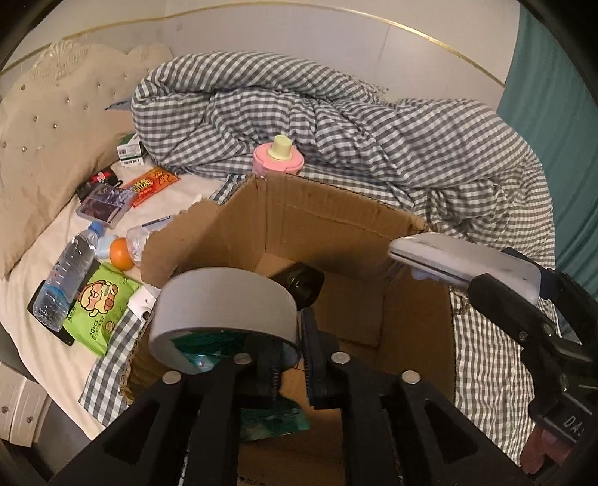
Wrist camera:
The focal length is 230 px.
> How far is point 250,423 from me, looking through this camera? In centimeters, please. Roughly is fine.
Around 11 centimetres.
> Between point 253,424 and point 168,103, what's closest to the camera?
Point 253,424.
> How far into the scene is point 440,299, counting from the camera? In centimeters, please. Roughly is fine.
Around 19 centimetres.
